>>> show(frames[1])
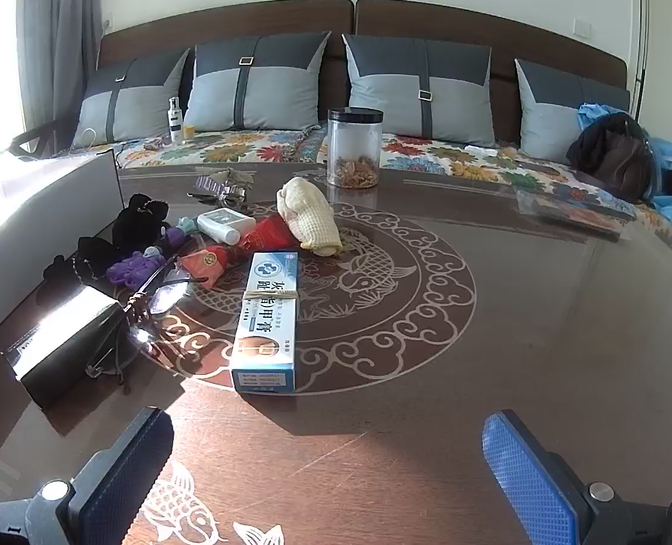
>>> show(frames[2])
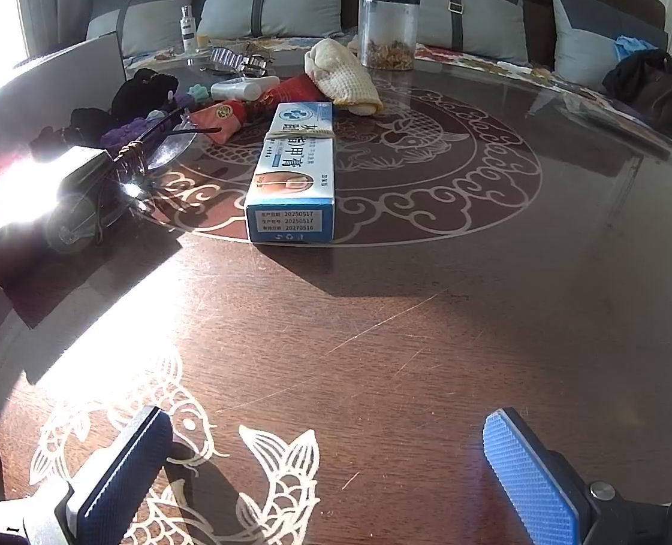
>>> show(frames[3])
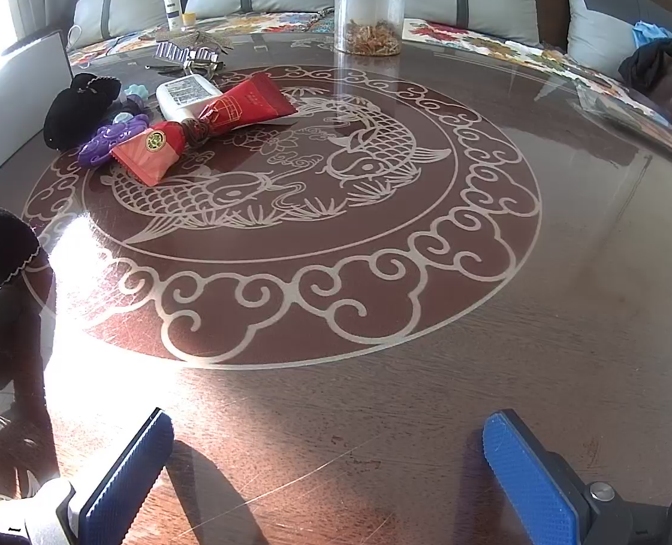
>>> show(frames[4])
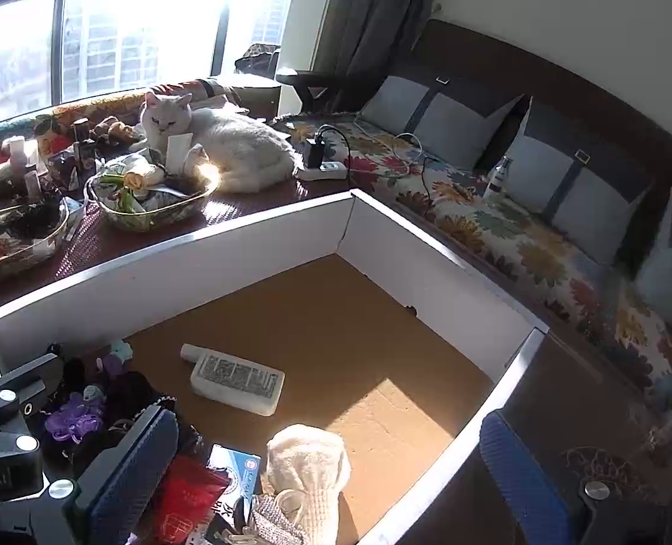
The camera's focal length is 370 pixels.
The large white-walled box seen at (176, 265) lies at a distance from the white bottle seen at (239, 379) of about 0.13 meters.
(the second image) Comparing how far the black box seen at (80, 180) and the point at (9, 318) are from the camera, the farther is the black box seen at (80, 180).
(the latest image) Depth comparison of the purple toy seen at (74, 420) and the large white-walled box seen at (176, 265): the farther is the large white-walled box.
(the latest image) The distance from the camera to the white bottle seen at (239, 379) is 0.32 meters.
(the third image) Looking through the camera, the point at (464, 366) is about 0.13 meters away.
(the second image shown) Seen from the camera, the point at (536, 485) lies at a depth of 0.07 meters.
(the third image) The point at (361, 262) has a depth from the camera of 0.16 meters.
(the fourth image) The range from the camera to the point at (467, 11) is 1.33 meters.
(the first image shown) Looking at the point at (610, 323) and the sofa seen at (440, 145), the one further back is the sofa seen at (440, 145).
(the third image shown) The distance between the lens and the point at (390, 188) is 0.19 meters.
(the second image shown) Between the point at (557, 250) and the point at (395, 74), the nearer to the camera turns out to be the point at (557, 250).
